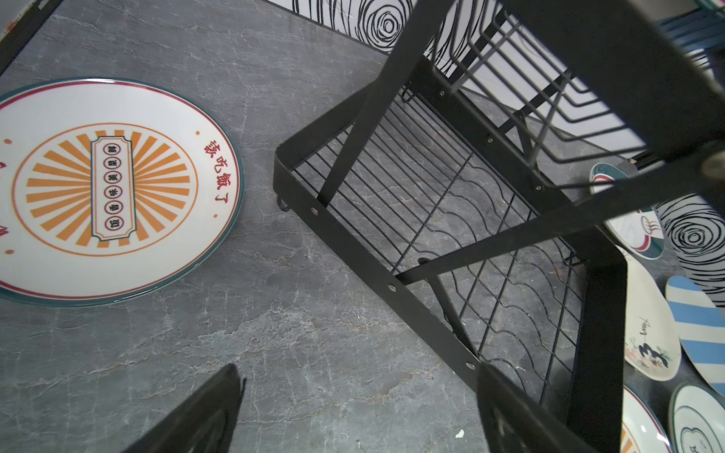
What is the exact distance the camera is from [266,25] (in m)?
0.370

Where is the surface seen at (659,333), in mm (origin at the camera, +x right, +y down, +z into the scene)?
(496, 168, 427)

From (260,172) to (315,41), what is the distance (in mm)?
240

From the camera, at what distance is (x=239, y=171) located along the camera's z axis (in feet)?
0.826

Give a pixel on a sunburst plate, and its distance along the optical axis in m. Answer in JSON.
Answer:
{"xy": [113, 188], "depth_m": 0.225}

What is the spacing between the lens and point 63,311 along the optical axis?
0.189 metres

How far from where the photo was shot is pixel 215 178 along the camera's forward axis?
10.02 inches

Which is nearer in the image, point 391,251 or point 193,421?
point 193,421

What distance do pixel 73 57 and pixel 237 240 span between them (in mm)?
245

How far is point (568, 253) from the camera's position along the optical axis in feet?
1.302

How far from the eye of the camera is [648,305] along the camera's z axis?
441mm

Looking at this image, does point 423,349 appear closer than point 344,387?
No

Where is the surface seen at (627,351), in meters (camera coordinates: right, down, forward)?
(0.398, 0.176, 0.382)

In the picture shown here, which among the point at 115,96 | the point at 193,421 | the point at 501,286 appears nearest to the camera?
the point at 193,421

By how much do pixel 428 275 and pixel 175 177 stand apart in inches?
9.92

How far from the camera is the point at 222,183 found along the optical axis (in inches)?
9.94

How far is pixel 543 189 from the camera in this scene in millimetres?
369

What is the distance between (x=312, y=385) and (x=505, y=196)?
0.353m
